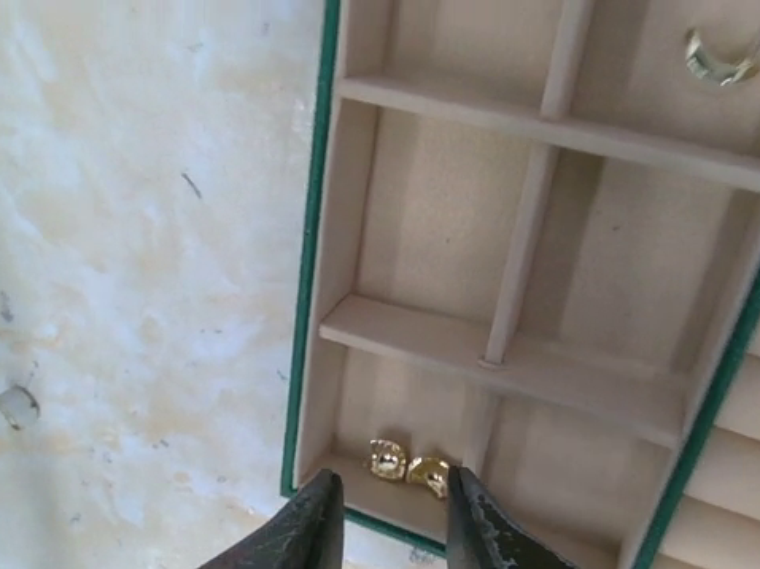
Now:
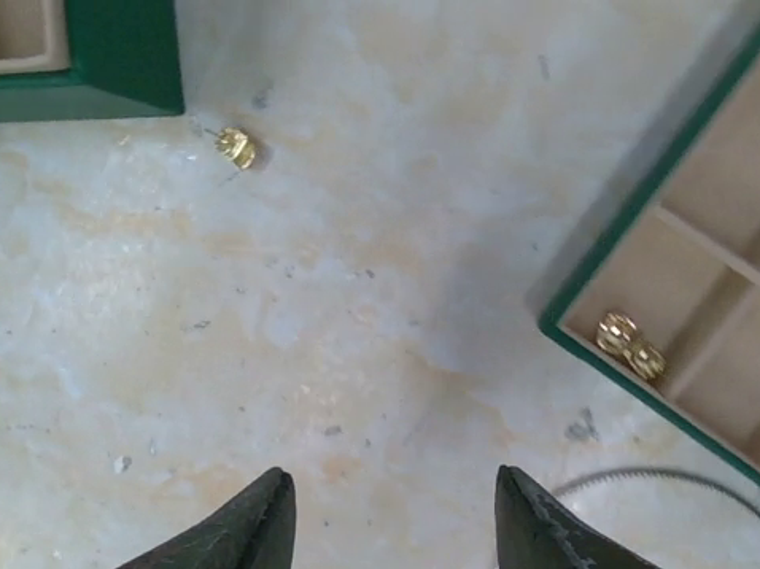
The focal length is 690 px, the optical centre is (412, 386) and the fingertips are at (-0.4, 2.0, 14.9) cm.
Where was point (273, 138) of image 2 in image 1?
[33, 344]
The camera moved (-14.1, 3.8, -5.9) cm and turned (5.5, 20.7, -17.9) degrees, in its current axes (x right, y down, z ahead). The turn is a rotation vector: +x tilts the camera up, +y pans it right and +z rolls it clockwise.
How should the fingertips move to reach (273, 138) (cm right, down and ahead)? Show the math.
Same point in image 1: (33, 344)
Lens distortion: small
Without the rotation = (33, 344) rotated by (-5.5, -20.7, 17.9) degrees = (-346, 208)
Disparity in x = -346 − 273 = -619 px
Pixels from centre = -346 − 412 = -758 px
Depth = (focal length × move right − pixels from centre × move ahead) / disparity = (690 × (-14.1) − (-758) × (-5.9)) / (-619) = (-9729 − 4472.2) / (-619) = -14201.2 / (-619) = 22.9 cm
Right of the camera = (x − centre x) × depth / focal length = (273 − 412) × 22.9 / 690 = -4.6 cm
Down from the camera = (y − centre y) × depth / focal length = (138 − 386) × 22.9 / 690 = -8.2 cm
Offset = (right, down, depth) − fingertips = (-4.6, -8.2, 22.9) − (-0.4, 2.0, 14.9) = (-4.2, -10.2, 8.0) cm
If I closed now, would that point be between the fingertips? no
